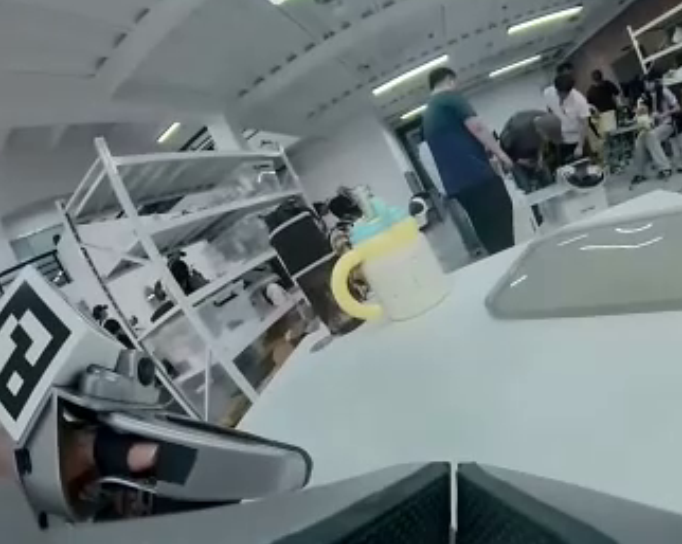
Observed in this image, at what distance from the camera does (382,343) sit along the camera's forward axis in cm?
46.3

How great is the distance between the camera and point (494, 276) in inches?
18.01

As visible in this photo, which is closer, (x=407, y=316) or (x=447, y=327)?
(x=447, y=327)

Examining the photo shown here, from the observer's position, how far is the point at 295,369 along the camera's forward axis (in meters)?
0.582

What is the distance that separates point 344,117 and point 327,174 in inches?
38.18

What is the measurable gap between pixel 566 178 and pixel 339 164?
3738 mm

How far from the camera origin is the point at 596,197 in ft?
6.479

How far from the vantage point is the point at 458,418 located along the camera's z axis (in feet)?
0.756

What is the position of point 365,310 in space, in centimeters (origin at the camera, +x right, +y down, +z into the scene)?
(3.6, 5.9, 50.5)

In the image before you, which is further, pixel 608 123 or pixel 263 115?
pixel 263 115

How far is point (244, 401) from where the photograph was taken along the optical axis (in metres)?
2.134

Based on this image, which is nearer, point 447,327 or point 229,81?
point 447,327

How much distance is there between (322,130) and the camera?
5267 millimetres

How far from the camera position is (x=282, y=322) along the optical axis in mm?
2529

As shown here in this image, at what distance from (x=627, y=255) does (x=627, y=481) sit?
29.2cm

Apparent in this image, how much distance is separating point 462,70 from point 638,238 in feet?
18.389

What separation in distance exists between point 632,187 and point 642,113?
2.976ft

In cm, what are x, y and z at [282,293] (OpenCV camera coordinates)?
(-44.5, 15.7, 255.0)

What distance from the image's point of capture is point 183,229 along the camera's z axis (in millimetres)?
2187

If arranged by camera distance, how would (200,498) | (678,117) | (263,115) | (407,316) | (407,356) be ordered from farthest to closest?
(263,115) → (678,117) → (407,316) → (407,356) → (200,498)

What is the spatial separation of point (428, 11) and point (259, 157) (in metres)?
2.595

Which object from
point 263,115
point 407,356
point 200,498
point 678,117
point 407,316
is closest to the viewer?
point 200,498

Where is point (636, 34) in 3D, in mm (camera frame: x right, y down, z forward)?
(3549, -3463, 2596)
